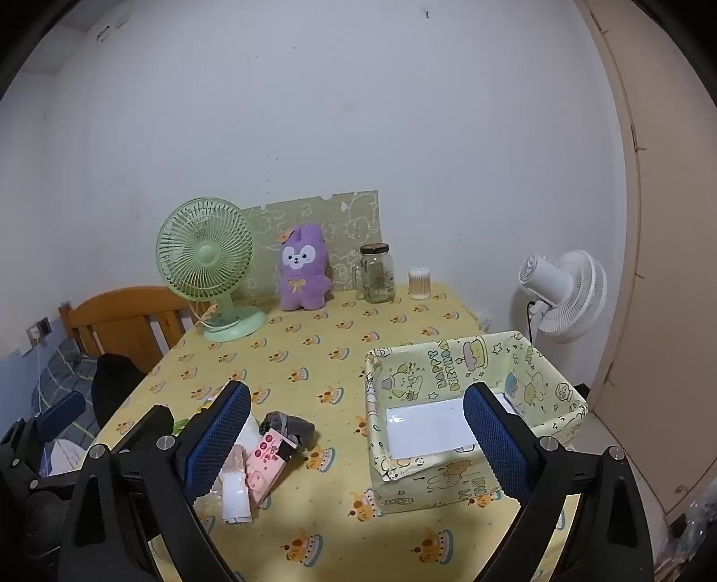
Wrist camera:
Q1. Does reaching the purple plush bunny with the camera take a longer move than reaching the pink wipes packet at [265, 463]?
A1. Yes

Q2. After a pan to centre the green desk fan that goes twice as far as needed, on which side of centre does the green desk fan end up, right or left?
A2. Right

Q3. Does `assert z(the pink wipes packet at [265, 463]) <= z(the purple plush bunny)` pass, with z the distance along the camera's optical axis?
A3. Yes

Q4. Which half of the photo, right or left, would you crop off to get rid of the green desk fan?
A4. Left

